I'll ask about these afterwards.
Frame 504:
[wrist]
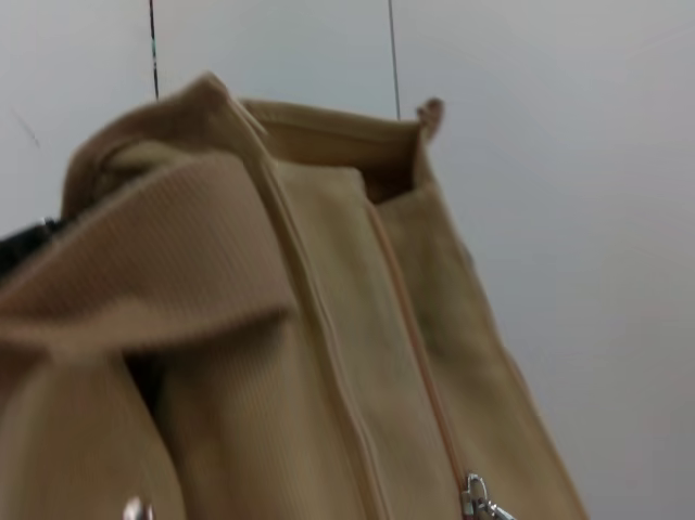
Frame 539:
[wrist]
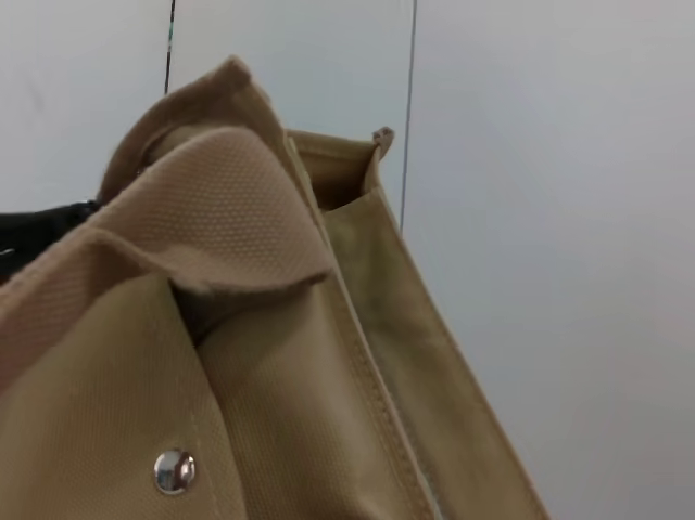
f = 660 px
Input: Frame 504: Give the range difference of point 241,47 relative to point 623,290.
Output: Point 241,47 is farther by 0.260 m.
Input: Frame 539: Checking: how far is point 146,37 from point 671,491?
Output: Estimated: 0.771 m.
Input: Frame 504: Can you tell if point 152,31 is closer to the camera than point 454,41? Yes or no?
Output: No.
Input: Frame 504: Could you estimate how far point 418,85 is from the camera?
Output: Looks like 0.611 m.
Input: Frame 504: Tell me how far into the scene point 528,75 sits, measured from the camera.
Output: It's about 0.551 m away.
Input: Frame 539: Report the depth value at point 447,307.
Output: Maybe 0.584 m.
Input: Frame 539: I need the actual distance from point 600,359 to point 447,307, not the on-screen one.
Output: It's about 0.133 m.
